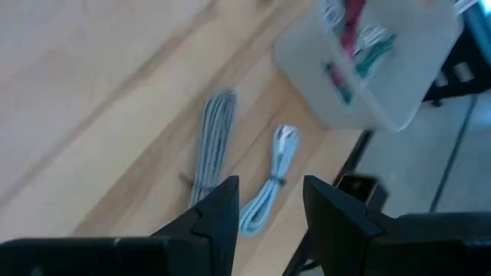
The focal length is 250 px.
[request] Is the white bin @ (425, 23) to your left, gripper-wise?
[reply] no
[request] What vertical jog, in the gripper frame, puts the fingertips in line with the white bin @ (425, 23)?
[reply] 8.8 centimetres up
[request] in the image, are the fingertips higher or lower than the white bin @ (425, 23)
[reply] lower
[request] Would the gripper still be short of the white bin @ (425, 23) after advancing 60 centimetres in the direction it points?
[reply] no
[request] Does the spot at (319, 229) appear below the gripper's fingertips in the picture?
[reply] yes
